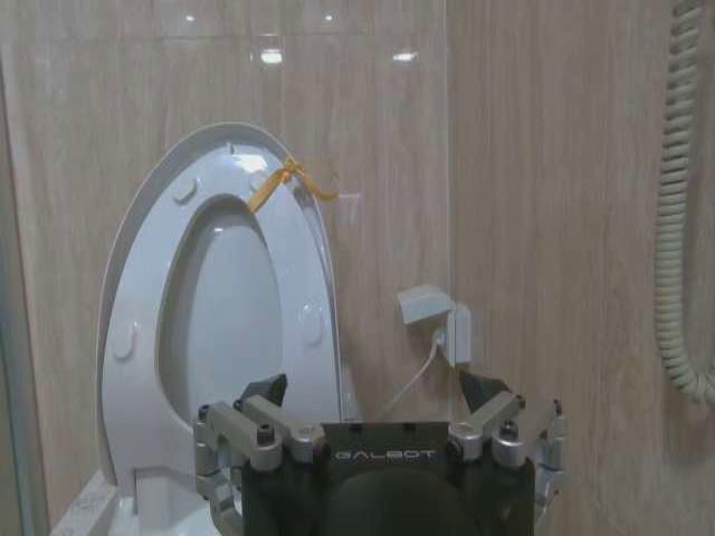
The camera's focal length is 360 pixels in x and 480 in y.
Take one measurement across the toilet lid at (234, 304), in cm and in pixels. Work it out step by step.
Actual span ≈ 36.4 cm
Edge pixels: (101, 315), (332, 296)
Span in the image = sqrt((332 - 101)^2 + (315 - 296)^2) = 232 px
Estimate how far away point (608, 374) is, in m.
0.405
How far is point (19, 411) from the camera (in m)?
0.889
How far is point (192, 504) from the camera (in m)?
0.607
